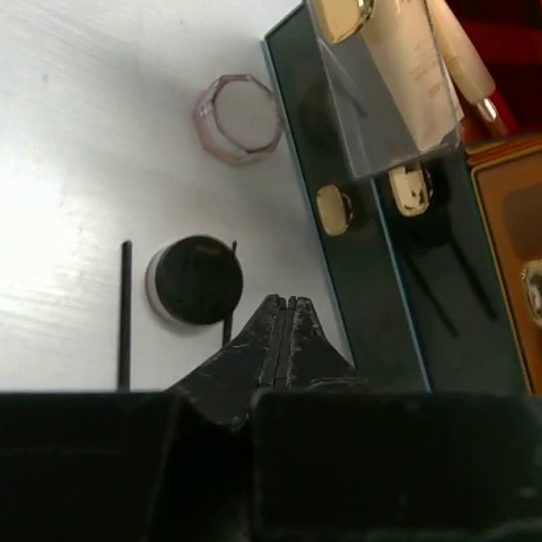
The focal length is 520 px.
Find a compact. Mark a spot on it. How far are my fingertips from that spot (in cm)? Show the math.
Where the fingertips would meet: at (288, 309), depth: about 14.9 cm
Compact: at (192, 279), depth: about 34.4 cm
Ahead = object depth - fingertip depth = 34.4 - 14.9 = 19.5 cm
Right of the fingertips: about -7.1 cm
Down from the fingertips: about 0.2 cm
Total distance = sqrt(ahead^2 + right^2 + down^2) = sqrt(19.5^2 + (-7.1)^2 + 0.2^2) = 20.8 cm
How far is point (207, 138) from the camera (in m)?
0.39
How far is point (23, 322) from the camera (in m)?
0.30
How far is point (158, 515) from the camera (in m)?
0.04
